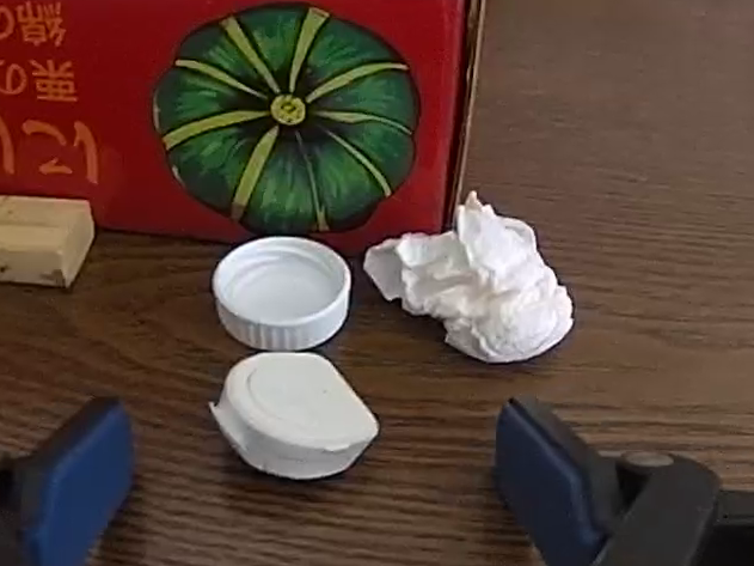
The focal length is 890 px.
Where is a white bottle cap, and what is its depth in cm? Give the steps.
Location: (282, 293)
Opposite edges: (213, 294), (350, 294)
Size in pixels = 350 - 213 = 137 px
True size ≈ 3.0 cm
Distance from the camera = focal length × true size / size in pixels = 890 × 3.0 / 137 = 19.5 cm
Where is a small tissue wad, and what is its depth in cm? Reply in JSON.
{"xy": [477, 279], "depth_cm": 18.6}
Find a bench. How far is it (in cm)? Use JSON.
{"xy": [733, 180], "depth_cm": 25.0}
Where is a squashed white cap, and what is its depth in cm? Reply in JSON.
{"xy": [293, 414], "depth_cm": 16.1}
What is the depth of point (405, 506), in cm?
15.8
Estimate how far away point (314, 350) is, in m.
0.192
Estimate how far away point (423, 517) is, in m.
0.156
